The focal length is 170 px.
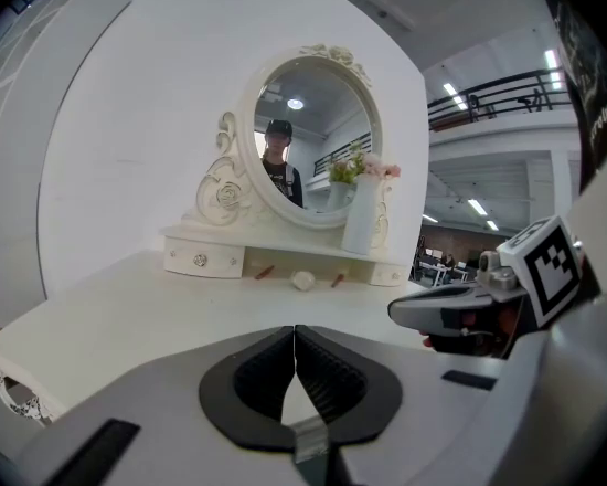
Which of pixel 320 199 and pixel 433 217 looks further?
pixel 433 217

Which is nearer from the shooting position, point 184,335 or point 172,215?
point 184,335

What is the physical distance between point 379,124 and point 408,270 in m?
0.69

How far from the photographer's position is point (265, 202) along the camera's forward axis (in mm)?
445

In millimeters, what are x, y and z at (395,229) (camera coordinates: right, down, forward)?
(392, -61, 662)

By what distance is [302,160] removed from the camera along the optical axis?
1.618 feet

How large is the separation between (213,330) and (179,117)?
535mm

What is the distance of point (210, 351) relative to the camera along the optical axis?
63 millimetres

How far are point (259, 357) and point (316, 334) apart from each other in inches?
1.38

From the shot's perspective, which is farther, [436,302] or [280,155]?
[280,155]

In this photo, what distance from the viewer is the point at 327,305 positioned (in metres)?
0.31

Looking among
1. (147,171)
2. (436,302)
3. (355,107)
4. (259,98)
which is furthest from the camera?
(355,107)

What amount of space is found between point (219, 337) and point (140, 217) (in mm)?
424

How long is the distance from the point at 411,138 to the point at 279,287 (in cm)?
87.1

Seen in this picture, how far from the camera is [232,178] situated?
0.40 m

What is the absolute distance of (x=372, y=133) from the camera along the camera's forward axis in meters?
0.56

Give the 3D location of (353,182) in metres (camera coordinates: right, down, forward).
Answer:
(0.191, -0.229, 0.605)

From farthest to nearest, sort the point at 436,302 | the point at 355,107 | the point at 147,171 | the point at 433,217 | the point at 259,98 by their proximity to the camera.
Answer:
the point at 433,217, the point at 355,107, the point at 259,98, the point at 147,171, the point at 436,302

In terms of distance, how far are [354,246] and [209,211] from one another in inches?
16.21

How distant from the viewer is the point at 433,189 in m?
3.56

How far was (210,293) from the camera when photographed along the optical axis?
0.837 feet

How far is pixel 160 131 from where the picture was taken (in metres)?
0.32

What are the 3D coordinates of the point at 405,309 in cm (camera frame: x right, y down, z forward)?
(10.1, 6.5, 14.3)
